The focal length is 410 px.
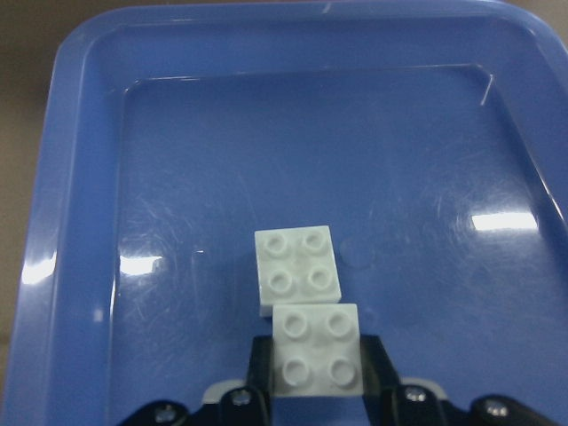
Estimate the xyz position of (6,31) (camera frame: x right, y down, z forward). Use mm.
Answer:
(-171, -108, 246)

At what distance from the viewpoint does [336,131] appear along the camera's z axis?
225 millimetres

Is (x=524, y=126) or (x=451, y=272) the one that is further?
(x=524, y=126)

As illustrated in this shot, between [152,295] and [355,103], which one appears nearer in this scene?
[152,295]

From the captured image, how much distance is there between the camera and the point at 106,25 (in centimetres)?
20.9

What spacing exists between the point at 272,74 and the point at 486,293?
163mm

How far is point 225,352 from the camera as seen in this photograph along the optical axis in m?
0.168

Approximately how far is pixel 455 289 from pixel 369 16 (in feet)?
0.498

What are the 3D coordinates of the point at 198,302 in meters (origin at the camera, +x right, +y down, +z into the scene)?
(-0.039, 0.040, 0.177)

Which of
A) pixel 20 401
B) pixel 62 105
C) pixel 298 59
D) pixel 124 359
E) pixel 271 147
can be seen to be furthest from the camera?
pixel 298 59

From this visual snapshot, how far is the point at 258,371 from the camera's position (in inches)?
5.04

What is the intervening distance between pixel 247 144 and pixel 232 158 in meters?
0.012

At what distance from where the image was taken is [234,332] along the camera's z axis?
0.173 meters

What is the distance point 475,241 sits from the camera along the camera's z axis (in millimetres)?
199

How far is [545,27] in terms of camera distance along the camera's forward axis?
0.750 feet

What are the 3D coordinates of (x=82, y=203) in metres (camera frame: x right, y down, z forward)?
(-0.088, -0.003, 0.174)

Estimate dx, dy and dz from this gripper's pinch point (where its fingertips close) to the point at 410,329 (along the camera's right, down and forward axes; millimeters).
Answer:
(41, -8, 18)

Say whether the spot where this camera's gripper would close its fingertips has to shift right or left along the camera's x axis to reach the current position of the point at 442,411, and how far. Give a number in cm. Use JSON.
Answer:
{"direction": "right", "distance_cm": 2.7}

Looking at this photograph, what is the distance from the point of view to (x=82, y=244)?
0.168 metres

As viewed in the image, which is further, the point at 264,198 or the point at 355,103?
the point at 355,103

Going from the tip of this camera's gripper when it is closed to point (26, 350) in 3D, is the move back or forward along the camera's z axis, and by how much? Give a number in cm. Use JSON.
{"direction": "back", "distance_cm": 2.3}

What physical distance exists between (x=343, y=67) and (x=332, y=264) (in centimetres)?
13.4

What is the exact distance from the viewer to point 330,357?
14.7 centimetres

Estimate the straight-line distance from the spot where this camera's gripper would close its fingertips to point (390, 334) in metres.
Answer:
0.037

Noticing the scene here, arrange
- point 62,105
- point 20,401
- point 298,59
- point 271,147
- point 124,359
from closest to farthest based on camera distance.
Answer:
point 20,401 < point 124,359 < point 62,105 < point 271,147 < point 298,59

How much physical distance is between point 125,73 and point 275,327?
161 mm
